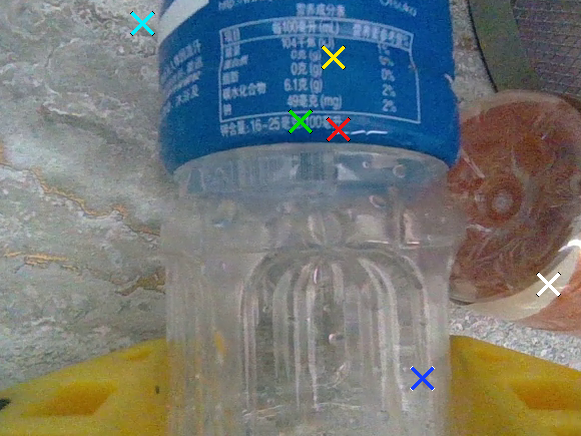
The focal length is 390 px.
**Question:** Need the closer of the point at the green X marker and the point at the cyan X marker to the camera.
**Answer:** point at the green X marker

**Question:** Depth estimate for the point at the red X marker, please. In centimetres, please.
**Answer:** 6.1

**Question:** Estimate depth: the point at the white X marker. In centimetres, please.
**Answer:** 7.9

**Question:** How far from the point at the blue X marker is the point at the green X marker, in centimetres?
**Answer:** 4.8

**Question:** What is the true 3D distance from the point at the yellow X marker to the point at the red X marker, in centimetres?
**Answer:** 1.1

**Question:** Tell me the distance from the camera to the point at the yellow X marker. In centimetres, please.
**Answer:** 6.1

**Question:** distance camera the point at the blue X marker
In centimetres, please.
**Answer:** 6.7

